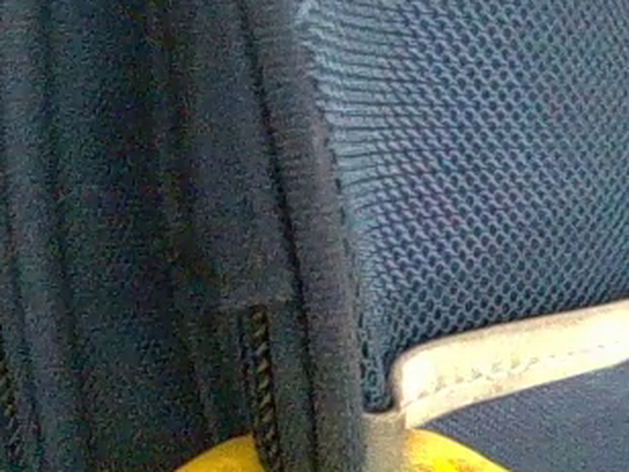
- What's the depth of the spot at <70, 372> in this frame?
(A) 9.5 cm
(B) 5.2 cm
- A
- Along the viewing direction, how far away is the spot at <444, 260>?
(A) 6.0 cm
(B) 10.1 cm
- B
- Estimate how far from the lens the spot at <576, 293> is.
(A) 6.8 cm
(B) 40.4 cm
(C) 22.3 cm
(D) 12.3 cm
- D
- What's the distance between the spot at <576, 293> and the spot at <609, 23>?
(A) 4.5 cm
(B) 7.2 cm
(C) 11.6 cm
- A
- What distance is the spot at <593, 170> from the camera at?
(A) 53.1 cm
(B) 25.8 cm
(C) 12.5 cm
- C
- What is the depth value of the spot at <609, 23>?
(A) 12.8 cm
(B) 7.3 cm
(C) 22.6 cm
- A
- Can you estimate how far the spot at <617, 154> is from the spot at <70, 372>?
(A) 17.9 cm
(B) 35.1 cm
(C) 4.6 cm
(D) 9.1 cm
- D
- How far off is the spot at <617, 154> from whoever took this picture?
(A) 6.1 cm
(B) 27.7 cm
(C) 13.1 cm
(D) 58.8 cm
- C
